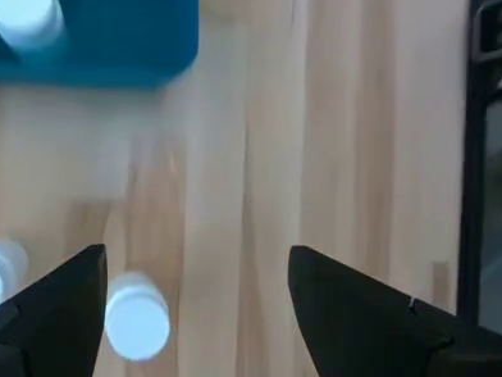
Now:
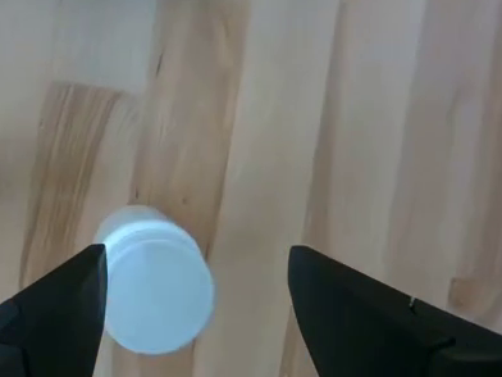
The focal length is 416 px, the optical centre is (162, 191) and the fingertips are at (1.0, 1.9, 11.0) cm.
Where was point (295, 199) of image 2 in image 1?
[231, 257]
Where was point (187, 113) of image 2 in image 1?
[155, 207]
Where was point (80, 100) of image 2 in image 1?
[87, 212]
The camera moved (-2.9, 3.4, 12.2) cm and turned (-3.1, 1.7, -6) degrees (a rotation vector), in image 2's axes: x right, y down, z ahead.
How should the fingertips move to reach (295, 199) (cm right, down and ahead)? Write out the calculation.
In image 1: (231, 257)
Lens distortion: small
Corrected for the turn = (231, 257) rotated by (3.1, -1.7, 6) degrees = (212, 240)
Shift in x = 212 - 295 = -83 px
Pixels from centre = 212 - 162 = 50 px
Depth = (focal length * move right - pixels from centre * move ahead) / shift = (416 * (-2.9) - 50 * 12.2) / (-83) = (-1206.4 - 610) / (-83) = -1816.4 / (-83) = 21.9 cm
Right of the camera = (x - centre x) * depth / focal length = (295 - 162) * 21.9 / 416 = 7.0 cm
Down from the camera = (y - centre y) * depth / focal length = (199 - 191) * 21.9 / 416 = 0.4 cm
Offset = (right, down, depth) - fingertips = (7.0, 0.4, 21.9) - (1.0, 1.9, 11.0) = (6.0, -1.5, 10.9) cm
Would closing now pinch that exact spot? no
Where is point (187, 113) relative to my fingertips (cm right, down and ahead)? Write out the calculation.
In image 1: (155, 207)
Lens distortion: small
Corrected for the turn = (155, 207) rotated by (3.1, -1.7, 6) degrees = (142, 183)
Shift in y = 183 - 113 = 70 px
Pixels from centre = 183 - 191 = -8 px
Depth = (focal length * move down - pixels from centre * move ahead) / shift = (416 * 3.4 - (-8) * 12.2) / 70 = (1414.4 - (-97.6)) / 70 = 1512 / 70 = 21.6 cm
Right of the camera = (x - centre x) * depth / focal length = (187 - 162) * 21.6 / 416 = 1.3 cm
Down from the camera = (y - centre y) * depth / focal length = (113 - 191) * 21.6 / 416 = -4.1 cm
Offset = (right, down, depth) - fingertips = (1.3, -4.1, 21.6) - (1.0, 1.9, 11.0) = (0.3, -6.0, 10.6) cm
Would closing now pinch that exact spot? no
